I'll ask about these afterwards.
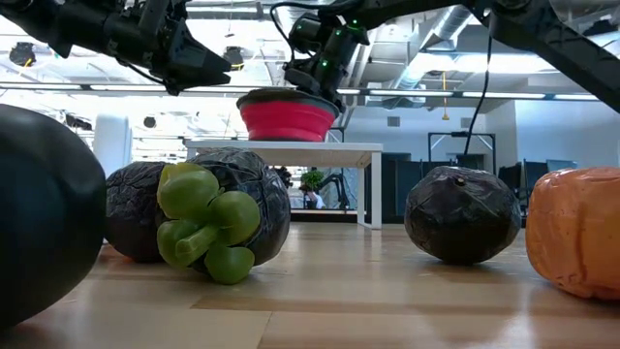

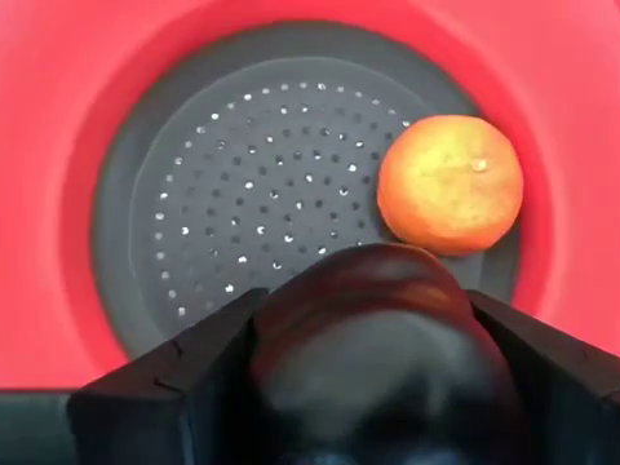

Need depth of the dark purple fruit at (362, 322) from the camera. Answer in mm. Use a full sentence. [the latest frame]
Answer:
The distance from the camera to the dark purple fruit at (362, 322) is 64 millimeters.
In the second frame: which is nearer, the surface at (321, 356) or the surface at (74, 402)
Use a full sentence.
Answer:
Comparing the surface at (321, 356) with the surface at (74, 402), the nearer to the camera is the surface at (74, 402).
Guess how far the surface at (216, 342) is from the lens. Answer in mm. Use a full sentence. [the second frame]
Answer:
The estimated depth of the surface at (216, 342) from the camera is 75 millimeters.
